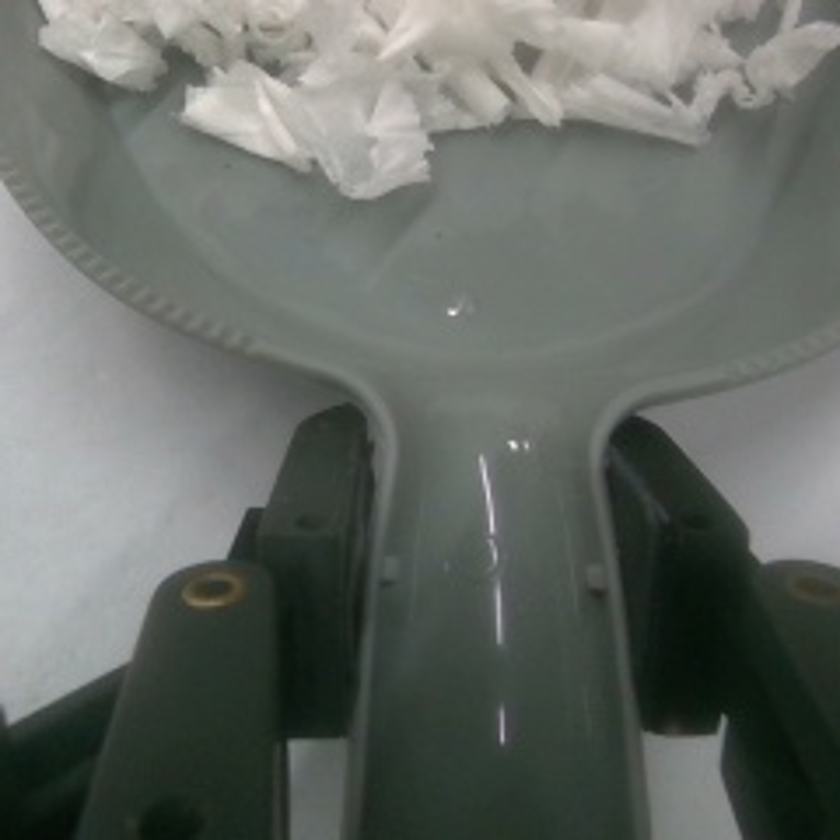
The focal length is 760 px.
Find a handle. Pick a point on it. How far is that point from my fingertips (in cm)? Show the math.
Where the fingertips would meet: at (464, 470), depth ≈ 11.4 cm
Handle: at (495, 726), depth ≈ 7.2 cm
Ahead = object depth − fingertip depth = 7.2 − 11.4 = -4.2 cm
Right of the fingertips ≈ 0.0 cm
Down from the fingertips ≈ 2.2 cm
Total distance = √(ahead² + right² + down²) = √((-4.2)² + 0.0² + 2.2²) = 4.7 cm
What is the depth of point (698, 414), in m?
0.13
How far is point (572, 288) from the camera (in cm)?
13.8
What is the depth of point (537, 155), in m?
0.16
